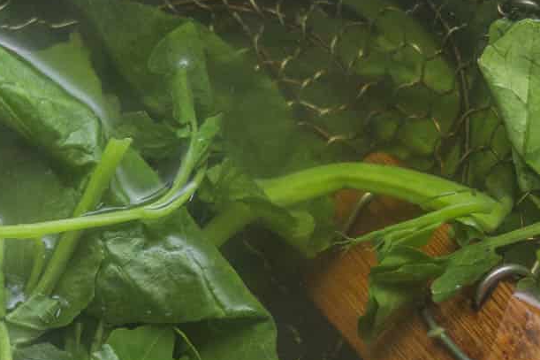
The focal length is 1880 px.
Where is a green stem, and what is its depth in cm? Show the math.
Position in the image: (362, 182)
Endpoints: (209, 221), (507, 207)
Size in the image = √((507 − 209)² + (221 − 207)²) = 298 px
True size ≈ 5.3 cm
Distance = focal length × true size ÷ size in the image = 1880 × 5.3 ÷ 298 = 33.4 cm
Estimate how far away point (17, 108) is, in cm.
31.8
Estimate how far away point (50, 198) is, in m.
0.323
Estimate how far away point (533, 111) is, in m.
0.318
